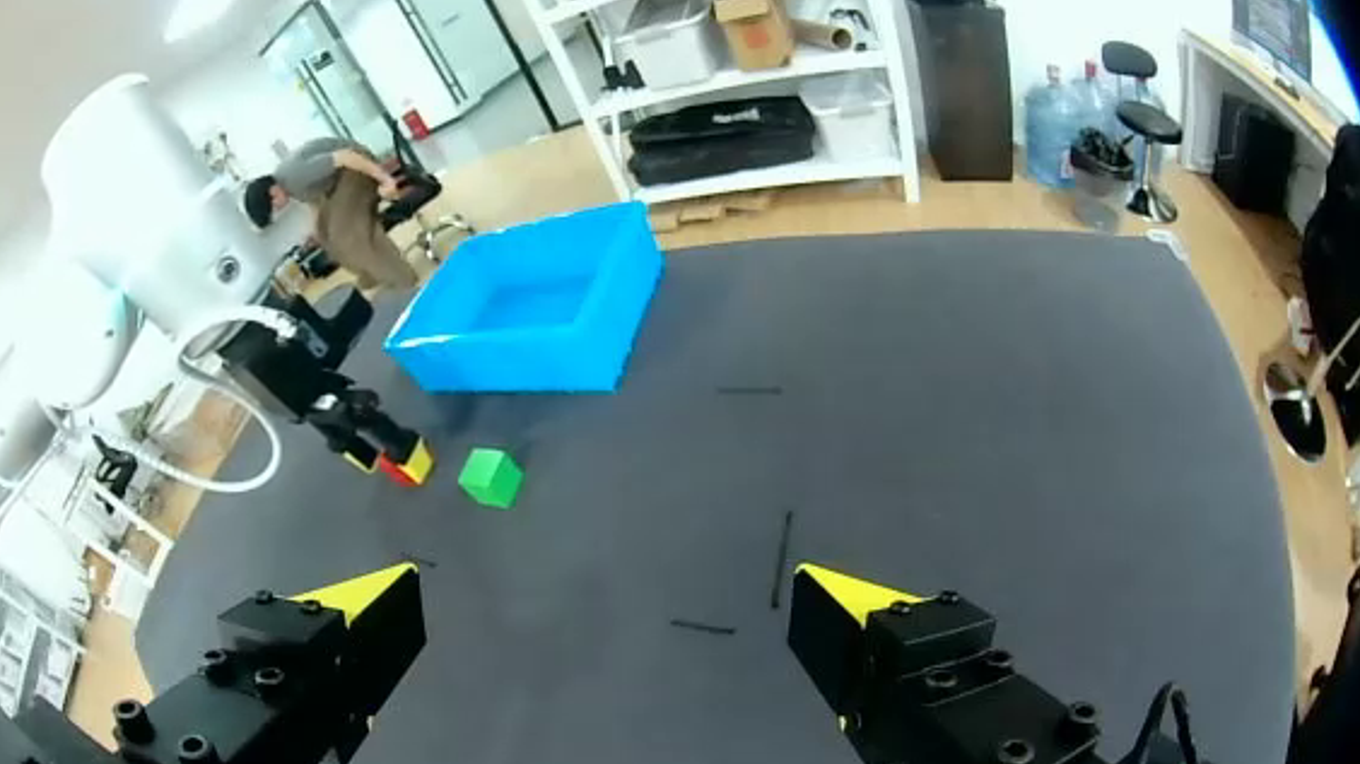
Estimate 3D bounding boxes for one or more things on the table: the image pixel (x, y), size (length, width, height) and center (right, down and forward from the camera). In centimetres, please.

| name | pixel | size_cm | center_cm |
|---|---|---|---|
| green cube | [490, 475] | [3.5, 3.3, 2.8] | [-13.1, 7.3, 34.2] |

